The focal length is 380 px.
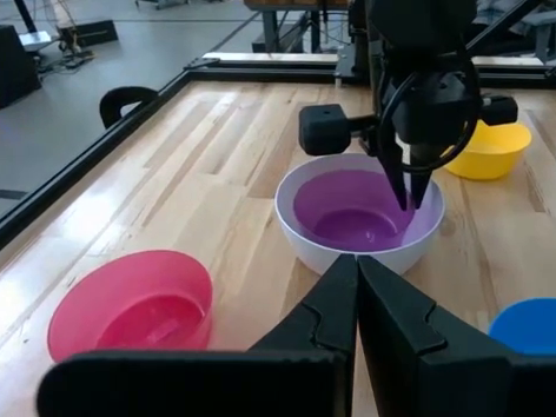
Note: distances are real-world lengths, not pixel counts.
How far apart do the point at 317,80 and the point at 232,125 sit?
0.762ft

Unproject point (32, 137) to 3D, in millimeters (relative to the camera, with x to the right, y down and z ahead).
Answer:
(-1751, -512, 2927)

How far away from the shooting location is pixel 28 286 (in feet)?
1.349

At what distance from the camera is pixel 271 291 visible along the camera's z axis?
1.212 feet

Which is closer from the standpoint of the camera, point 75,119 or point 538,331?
point 538,331

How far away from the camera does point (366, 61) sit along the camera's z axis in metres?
0.730

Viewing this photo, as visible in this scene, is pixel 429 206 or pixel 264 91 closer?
pixel 429 206

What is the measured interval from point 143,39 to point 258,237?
494.9 centimetres

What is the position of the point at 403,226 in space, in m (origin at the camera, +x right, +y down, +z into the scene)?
(0.134, 0.019, 0.396)

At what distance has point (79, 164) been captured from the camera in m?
0.579

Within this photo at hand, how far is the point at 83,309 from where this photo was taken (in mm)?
338

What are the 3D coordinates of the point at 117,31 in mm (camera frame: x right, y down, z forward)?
(-2018, -2246, 5055)

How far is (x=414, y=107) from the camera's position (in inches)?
10.50

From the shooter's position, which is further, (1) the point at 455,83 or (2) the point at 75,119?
(2) the point at 75,119

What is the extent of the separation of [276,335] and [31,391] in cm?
34.3

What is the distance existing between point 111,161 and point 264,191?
0.851ft

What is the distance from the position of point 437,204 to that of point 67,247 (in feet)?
1.324

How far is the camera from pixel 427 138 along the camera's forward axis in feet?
0.905

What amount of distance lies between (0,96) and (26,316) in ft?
12.435

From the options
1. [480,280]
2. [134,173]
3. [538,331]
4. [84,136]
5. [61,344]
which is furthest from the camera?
[84,136]

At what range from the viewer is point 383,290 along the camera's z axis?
3.11 inches

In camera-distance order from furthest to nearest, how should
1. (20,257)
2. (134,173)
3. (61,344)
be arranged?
1. (134,173)
2. (20,257)
3. (61,344)

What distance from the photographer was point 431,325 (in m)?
0.062
